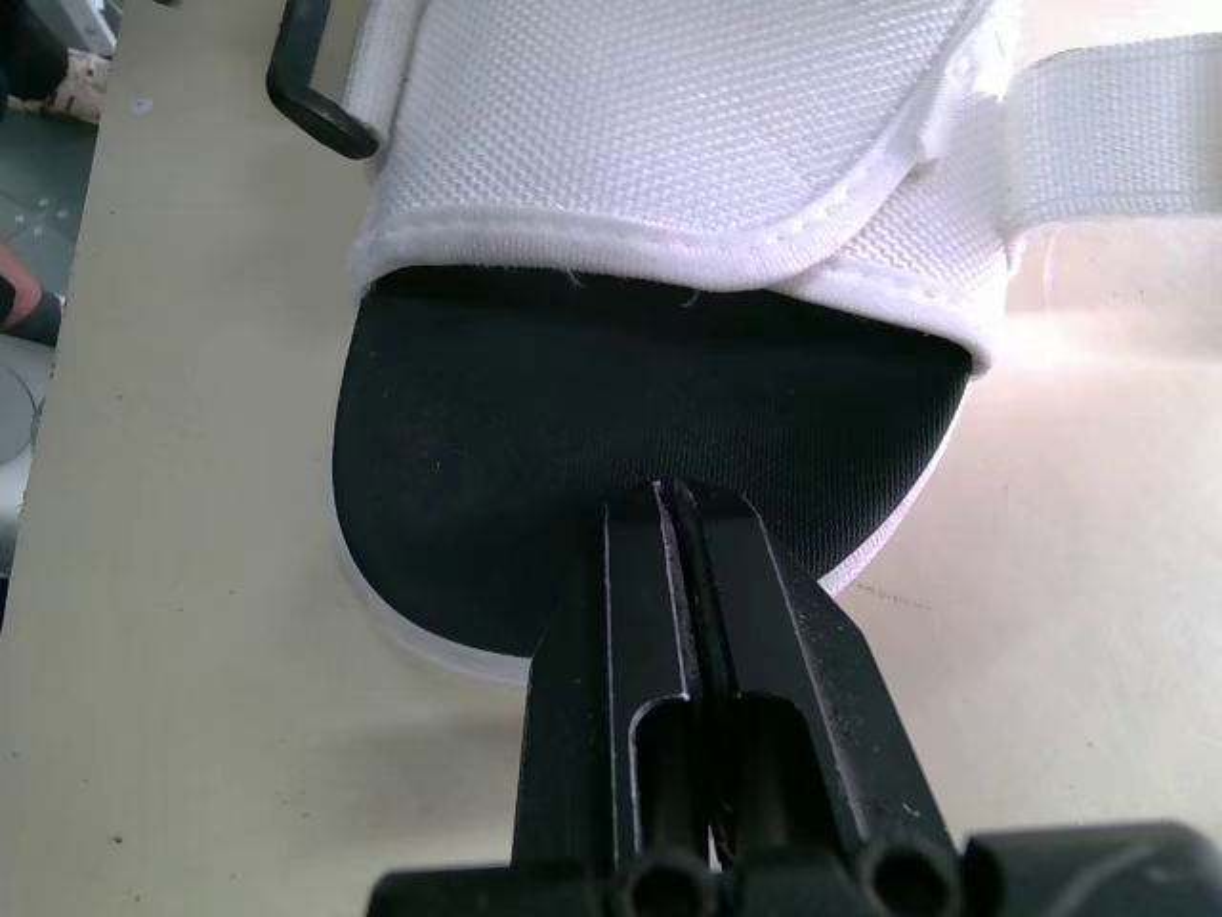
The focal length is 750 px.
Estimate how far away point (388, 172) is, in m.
0.10
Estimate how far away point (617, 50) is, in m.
0.09
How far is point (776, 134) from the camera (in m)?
0.09
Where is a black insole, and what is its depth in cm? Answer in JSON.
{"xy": [510, 396], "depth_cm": 10.2}
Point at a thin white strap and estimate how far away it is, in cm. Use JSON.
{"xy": [1114, 128], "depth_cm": 10.9}
